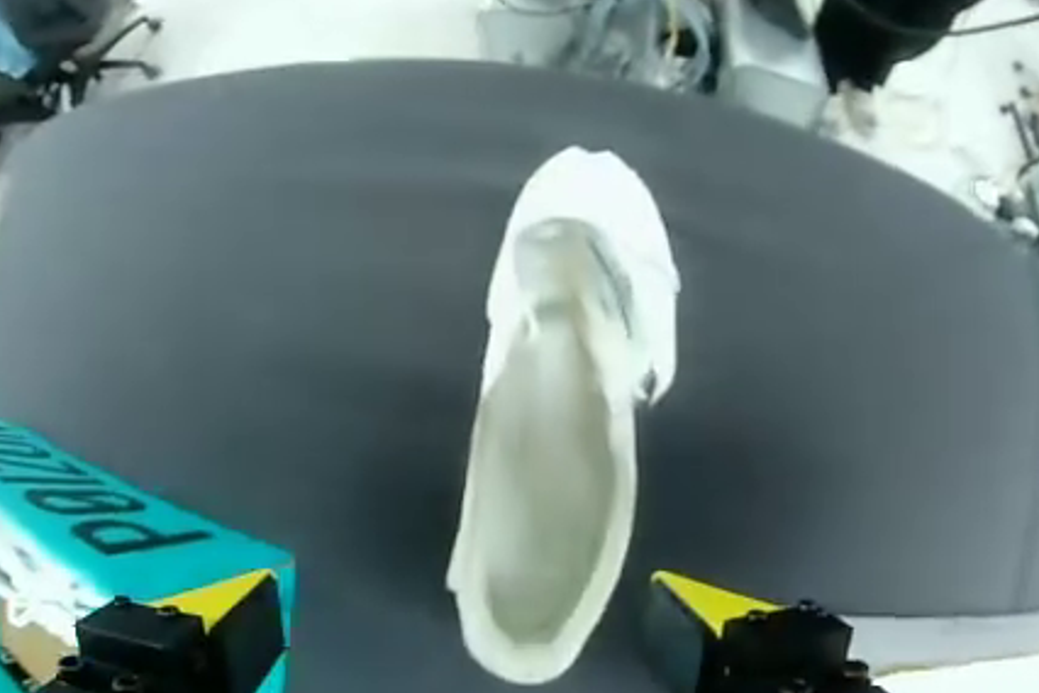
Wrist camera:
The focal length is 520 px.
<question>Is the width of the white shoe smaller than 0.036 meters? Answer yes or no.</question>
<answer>No</answer>
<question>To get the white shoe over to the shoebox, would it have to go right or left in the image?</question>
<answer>Left</answer>
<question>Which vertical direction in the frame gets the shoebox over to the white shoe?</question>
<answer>Up</answer>
